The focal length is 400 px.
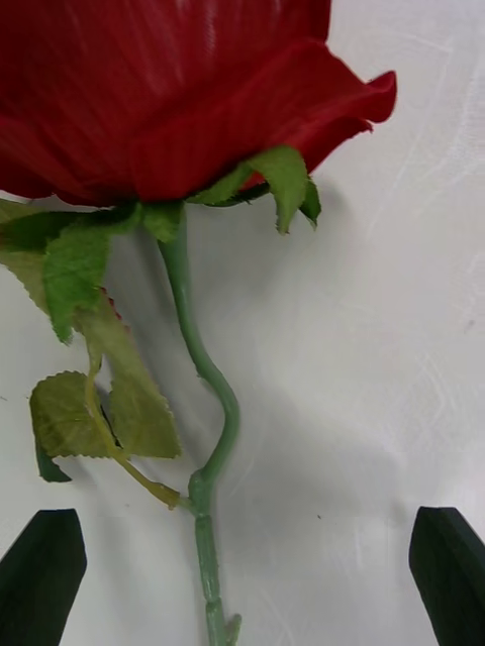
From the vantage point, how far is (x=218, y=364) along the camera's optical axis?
4.53 inches

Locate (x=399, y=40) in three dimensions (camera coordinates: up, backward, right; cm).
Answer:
(6.8, -9.3, 3.9)

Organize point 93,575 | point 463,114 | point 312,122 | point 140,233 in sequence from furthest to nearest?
point 93,575
point 140,233
point 463,114
point 312,122

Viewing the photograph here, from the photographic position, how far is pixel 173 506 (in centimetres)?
11.7

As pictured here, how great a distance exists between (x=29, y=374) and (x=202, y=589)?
0.090m

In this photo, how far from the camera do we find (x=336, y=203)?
4.01 inches

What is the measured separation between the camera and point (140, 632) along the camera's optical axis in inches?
5.35

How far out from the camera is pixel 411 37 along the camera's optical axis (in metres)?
0.093

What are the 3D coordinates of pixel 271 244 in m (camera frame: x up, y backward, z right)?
(0.021, -0.107, 0.009)

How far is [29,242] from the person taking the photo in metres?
0.085

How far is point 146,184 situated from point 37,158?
17 millimetres

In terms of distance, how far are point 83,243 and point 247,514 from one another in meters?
0.095

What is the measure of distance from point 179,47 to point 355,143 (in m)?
0.060

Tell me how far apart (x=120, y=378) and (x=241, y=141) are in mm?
53

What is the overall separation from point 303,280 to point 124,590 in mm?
121

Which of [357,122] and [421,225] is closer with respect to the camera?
[357,122]

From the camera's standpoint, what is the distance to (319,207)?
0.098 meters

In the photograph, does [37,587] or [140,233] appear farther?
[140,233]

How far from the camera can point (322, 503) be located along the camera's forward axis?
0.378 ft

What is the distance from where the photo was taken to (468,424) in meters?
0.104

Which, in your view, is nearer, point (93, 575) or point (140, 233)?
point (140, 233)

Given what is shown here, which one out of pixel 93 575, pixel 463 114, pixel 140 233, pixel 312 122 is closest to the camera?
pixel 312 122

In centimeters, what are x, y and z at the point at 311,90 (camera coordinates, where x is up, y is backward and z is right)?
(3.6, -6.1, 1.1)
